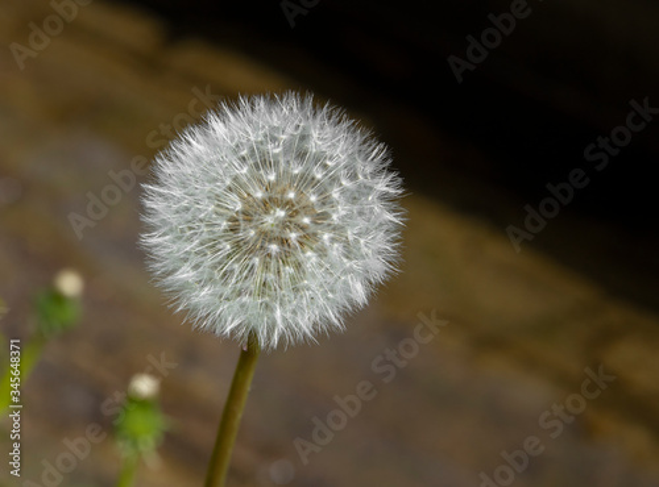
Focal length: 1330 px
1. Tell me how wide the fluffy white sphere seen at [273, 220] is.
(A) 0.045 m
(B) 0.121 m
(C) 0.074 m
A
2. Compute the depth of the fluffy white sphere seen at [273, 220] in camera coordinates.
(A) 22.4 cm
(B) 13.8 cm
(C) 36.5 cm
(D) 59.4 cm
A
